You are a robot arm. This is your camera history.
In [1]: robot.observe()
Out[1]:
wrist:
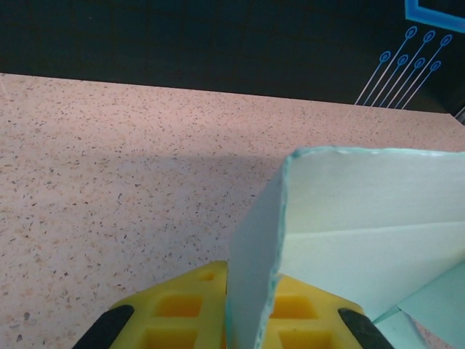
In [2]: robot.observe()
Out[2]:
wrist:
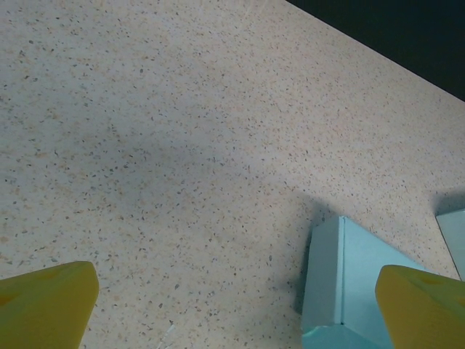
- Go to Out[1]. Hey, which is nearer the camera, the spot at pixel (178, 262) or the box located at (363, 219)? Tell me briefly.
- The box located at (363, 219) is closer to the camera.
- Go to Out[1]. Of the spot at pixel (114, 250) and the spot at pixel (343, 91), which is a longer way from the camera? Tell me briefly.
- The more distant is the spot at pixel (343, 91).
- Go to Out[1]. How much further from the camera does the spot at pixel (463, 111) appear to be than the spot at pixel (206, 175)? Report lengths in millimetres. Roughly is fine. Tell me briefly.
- Roughly 274 millimeters farther from the camera.
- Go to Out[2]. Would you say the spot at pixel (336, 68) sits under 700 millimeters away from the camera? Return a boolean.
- true
